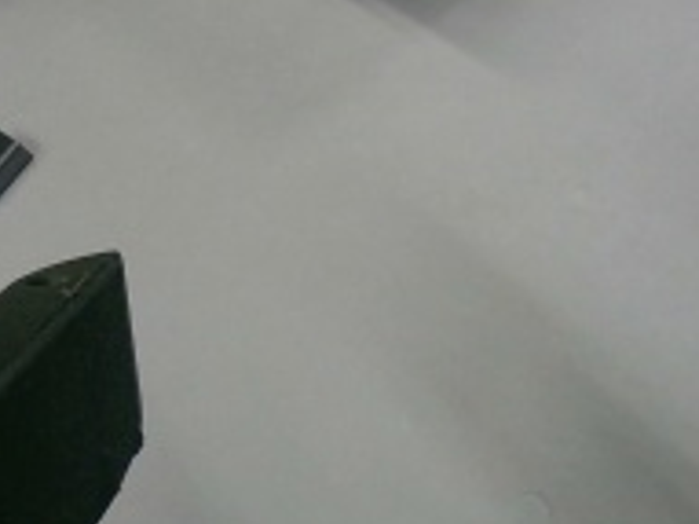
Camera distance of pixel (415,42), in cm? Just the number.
20.1

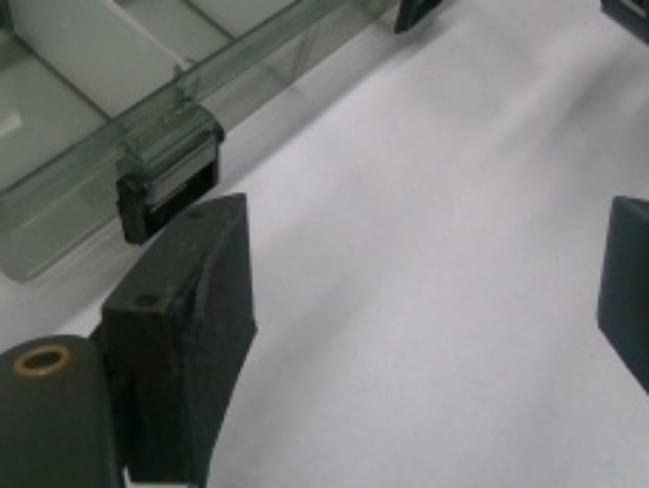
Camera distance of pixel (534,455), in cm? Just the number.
15.6

